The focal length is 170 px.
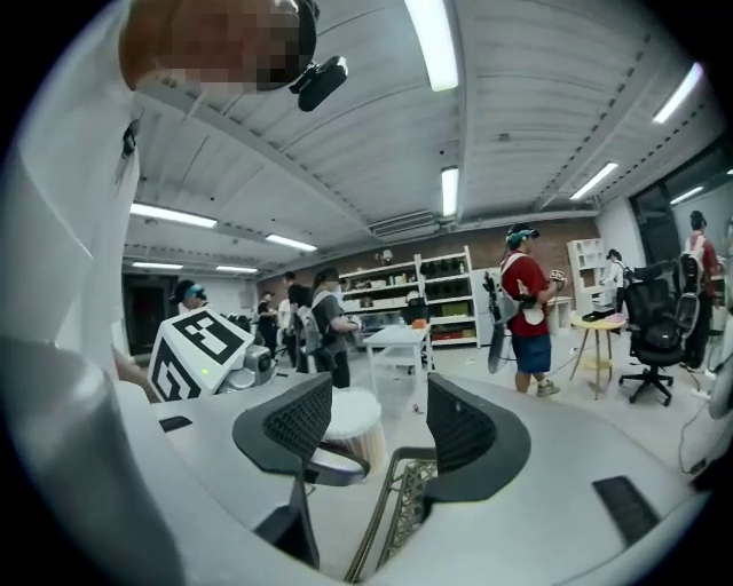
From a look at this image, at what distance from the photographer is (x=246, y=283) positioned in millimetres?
5254

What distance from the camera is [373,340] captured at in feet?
5.956

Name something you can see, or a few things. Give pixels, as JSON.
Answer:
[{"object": "container", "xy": [351, 425]}]

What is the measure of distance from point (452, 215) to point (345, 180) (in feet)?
7.903

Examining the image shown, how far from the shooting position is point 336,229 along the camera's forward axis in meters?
3.870

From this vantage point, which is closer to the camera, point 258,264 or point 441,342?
point 441,342

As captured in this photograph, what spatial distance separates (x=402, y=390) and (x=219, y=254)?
220.96 inches

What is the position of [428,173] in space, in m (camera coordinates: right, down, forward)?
(0.831, -1.731, 2.199)

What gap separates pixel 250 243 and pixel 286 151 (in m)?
3.018

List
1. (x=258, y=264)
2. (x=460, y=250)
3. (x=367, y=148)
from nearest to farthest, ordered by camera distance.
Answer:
(x=367, y=148)
(x=460, y=250)
(x=258, y=264)

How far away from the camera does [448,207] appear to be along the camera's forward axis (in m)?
2.508

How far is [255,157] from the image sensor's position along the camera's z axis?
128.8cm

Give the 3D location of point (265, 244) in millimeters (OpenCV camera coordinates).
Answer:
(-2700, -1168, 3874)

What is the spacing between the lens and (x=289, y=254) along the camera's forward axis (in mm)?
5051

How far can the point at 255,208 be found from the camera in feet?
8.089

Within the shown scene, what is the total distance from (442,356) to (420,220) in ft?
8.995

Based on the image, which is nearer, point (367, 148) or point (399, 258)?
point (367, 148)

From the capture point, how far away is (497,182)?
2.322 m
